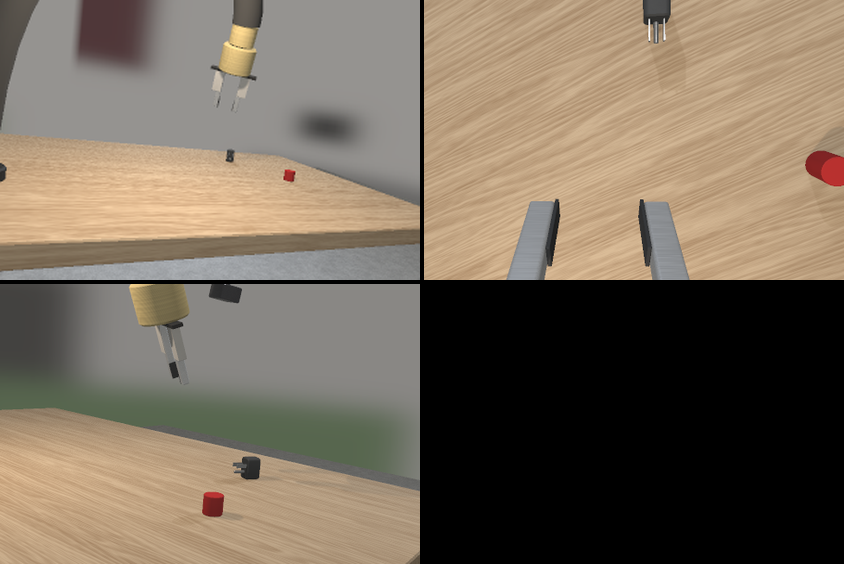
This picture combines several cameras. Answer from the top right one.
Question: how far is the charger off the gripper centerline, left or right, in cm?
Answer: right 4.6 centimeters

Question: How far forward is the charger, measured from the fingertips along where the gripper points, in cm?
Answer: 15.2 centimeters

Question: distance from camera to the cylinder, in cm?
Answer: 24.5 centimeters

Question: What vertical correction in the tool frame aligns the tool tip with the charger, in cm?
Answer: up 6.9 centimeters

